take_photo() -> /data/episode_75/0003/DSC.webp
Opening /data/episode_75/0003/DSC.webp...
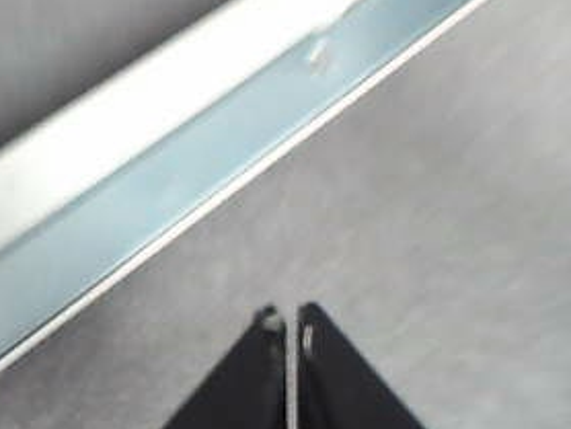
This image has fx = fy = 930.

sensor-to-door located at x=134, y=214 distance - 223 mm
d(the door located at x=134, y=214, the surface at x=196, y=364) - 57 mm
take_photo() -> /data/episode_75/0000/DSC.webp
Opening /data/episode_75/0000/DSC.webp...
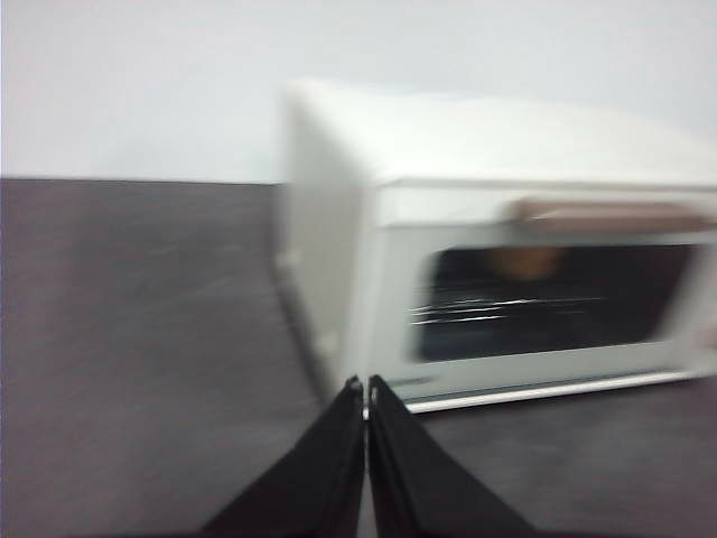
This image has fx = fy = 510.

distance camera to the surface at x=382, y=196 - 259 mm
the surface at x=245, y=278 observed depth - 527 mm
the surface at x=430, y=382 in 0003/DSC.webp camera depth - 282 mm
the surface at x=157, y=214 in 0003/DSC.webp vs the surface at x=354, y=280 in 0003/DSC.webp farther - The surface at x=354, y=280 in 0003/DSC.webp
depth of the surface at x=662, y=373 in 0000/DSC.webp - 447 mm
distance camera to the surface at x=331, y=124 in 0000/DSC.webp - 317 mm
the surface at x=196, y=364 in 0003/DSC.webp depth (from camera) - 261 mm
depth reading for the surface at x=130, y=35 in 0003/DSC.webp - 284 mm
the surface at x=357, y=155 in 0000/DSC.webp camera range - 274 mm
